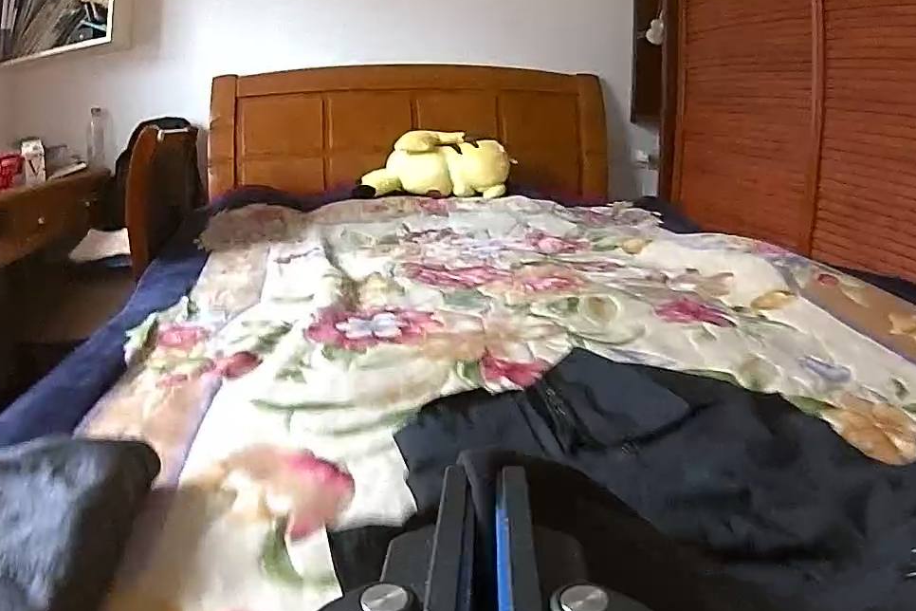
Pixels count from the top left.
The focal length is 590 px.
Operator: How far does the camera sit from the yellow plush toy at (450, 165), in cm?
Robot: 163.0 centimeters.
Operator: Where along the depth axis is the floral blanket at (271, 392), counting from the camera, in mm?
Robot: 636 millimeters.
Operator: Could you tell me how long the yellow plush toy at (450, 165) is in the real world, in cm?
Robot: 36.0 centimeters.
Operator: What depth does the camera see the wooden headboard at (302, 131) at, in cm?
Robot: 175.0 centimeters.
